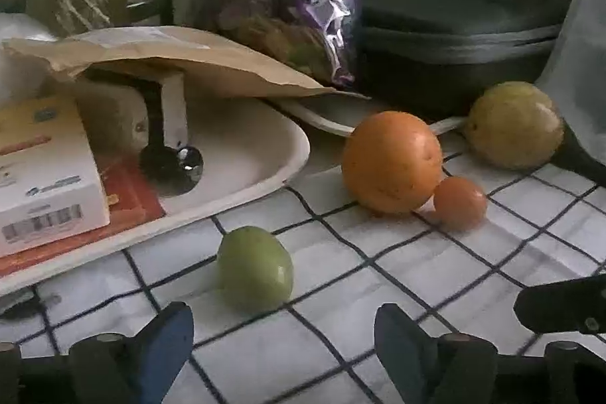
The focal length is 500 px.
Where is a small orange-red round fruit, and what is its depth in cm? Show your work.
Pixel: (461, 203)
Edges: (447, 228), (471, 181)
Size in pixels = √((471 − 447)² + (228 − 181)²) = 53 px
Real size ≈ 2.7 cm
Distance = focal length × real size / size in pixels = 500 × 2.7 / 53 = 25.5 cm
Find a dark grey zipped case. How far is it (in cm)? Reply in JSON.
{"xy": [454, 44], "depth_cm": 28.4}
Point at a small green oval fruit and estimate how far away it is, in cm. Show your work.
Pixel: (255, 268)
Edges: (243, 227), (265, 313)
Size in pixels = √((265 − 243)² + (313 − 227)²) = 89 px
Real size ≈ 3.6 cm
Distance = focal length × real size / size in pixels = 500 × 3.6 / 89 = 20.2 cm
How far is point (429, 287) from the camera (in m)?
0.208
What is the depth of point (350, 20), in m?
0.315
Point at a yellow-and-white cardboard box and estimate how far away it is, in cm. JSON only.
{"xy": [3, 184], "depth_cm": 21.2}
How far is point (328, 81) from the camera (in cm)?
31.2
